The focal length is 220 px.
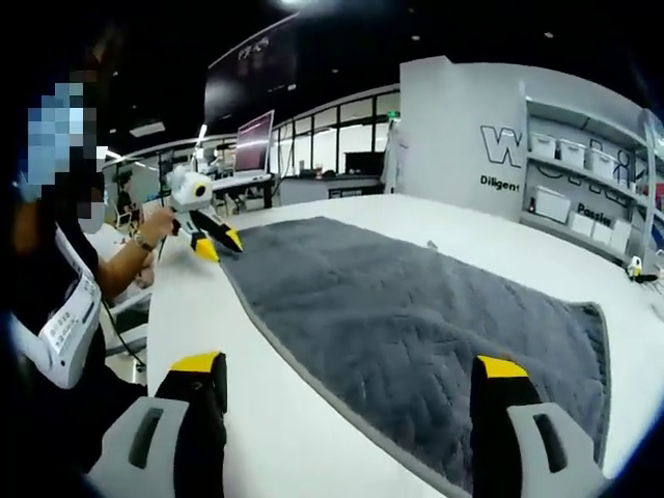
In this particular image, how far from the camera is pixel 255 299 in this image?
259 mm

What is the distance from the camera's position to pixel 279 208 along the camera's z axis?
816mm

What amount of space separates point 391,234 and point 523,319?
0.358 metres

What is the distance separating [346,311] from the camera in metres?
0.240

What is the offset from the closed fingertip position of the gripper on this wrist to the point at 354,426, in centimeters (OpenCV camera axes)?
(-0.4, 6.2, -0.7)

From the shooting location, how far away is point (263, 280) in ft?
0.988

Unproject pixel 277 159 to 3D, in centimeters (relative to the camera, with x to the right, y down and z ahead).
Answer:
(-210.1, -315.0, 623.4)

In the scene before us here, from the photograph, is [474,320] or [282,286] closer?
[474,320]

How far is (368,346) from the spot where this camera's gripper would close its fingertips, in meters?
0.069

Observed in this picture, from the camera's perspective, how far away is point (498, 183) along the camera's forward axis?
1988mm

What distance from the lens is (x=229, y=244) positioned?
36.9 centimetres

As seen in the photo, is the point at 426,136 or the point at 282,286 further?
the point at 426,136

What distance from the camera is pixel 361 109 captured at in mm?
3622

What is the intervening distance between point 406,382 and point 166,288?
14.13 inches

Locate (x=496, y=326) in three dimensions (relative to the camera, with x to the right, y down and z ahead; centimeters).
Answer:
(17.3, 7.7, 19.8)

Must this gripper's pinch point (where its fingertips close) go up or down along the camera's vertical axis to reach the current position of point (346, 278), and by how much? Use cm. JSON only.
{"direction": "up", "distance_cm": 2.8}

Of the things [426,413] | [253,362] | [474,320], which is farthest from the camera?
[474,320]

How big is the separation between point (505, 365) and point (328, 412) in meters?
0.122

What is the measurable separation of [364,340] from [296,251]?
0.806ft

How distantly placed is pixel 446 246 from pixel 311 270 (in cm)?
31.0

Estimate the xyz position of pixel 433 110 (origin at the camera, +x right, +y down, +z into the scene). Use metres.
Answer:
(1.140, -1.897, 2.175)

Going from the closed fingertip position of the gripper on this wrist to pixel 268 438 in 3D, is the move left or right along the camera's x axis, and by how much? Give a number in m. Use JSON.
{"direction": "left", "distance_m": 0.063}

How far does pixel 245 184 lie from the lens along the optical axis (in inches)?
25.82

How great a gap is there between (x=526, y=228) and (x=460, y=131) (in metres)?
2.079

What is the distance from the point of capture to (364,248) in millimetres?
411

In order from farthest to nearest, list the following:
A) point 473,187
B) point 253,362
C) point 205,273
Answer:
1. point 473,187
2. point 205,273
3. point 253,362

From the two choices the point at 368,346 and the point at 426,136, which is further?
the point at 426,136
